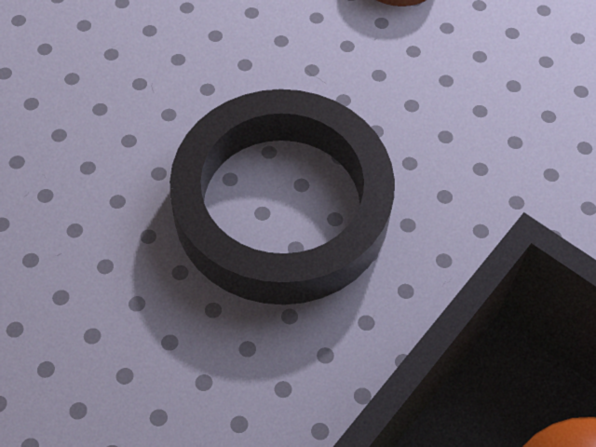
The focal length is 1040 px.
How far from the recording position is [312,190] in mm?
512

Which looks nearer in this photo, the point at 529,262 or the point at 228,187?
the point at 529,262

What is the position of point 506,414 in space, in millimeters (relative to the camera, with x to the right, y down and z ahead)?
(91, 83, 456)

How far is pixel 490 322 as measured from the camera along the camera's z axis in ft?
1.548

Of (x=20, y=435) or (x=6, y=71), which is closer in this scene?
(x=20, y=435)

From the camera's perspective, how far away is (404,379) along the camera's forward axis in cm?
38.6

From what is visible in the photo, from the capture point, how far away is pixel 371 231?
47.4 cm

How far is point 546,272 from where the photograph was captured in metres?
0.423

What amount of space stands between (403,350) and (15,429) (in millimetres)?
174

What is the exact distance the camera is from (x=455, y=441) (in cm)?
44.9

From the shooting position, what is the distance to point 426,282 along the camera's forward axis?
1.604 ft

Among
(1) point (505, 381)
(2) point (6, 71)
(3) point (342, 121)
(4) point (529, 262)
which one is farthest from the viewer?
(2) point (6, 71)

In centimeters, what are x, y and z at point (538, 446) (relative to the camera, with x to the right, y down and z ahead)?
(9.2, 8.5, 39.7)

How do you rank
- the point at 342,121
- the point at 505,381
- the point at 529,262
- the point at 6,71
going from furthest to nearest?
the point at 6,71
the point at 342,121
the point at 505,381
the point at 529,262

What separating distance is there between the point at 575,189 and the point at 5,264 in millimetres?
277

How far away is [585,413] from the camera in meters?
0.457

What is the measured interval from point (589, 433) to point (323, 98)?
20.7cm

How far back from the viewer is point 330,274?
464 millimetres

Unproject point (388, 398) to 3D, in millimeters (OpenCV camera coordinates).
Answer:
(33, 64, 382)

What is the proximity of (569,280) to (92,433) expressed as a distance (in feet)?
0.691

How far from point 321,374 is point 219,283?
0.209 feet

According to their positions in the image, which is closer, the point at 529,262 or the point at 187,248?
the point at 529,262

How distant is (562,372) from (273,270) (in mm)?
137
